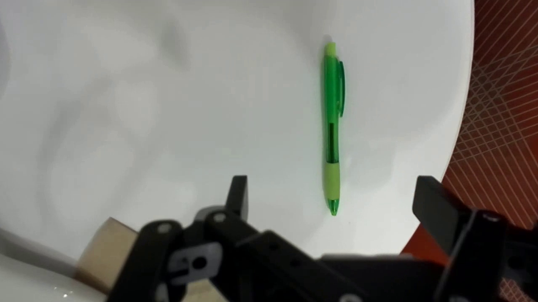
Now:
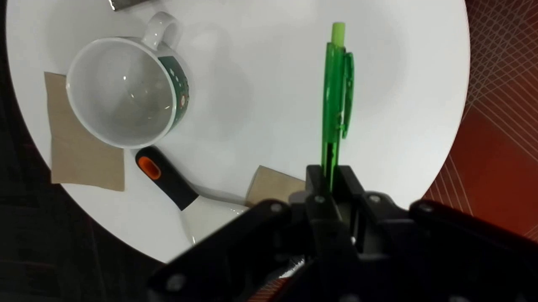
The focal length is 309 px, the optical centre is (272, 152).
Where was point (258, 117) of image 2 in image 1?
[122, 144]
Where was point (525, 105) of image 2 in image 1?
[478, 189]
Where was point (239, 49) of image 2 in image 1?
[104, 21]
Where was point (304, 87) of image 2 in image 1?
[207, 115]
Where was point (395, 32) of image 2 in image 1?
[365, 69]
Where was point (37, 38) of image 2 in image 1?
out of view
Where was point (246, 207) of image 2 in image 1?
[74, 283]
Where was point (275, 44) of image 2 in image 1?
[169, 32]
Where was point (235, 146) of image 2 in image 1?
[75, 181]
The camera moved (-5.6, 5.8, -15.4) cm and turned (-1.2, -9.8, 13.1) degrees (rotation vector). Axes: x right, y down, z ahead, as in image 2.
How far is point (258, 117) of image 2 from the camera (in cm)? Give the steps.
In image 1: (122, 144)
Lens distortion: small
With the camera's turn undone = (122, 144) rotated by (1.2, 9.8, -13.1) degrees = (184, 165)
Shift in x = 184 - 258 = -74 px
Pixels from centre = 184 - 272 = -88 px
Depth = (focal length · move right - pixels from centre · move ahead) / shift = (309 · (-5.6) - (-88) · (-15.4)) / (-74) = (-1730.4 - 1355.2) / (-74) = -3085.6 / (-74) = 41.7 cm
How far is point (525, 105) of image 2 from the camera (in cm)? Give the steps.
In image 1: (478, 189)
Lens distortion: small
With the camera's turn undone = (478, 189) rotated by (1.2, 9.8, -13.1) degrees = (567, 126)
Shift in x = 567 - 525 = 42 px
Pixels from centre = 567 - 272 = 295 px
Depth = (focal length · move right - pixels from centre · move ahead) / shift = (309 · (-5.6) - 295 · (-15.4)) / 42 = (-1730.4 - (-4543)) / 42 = 2812.6 / 42 = 67.0 cm
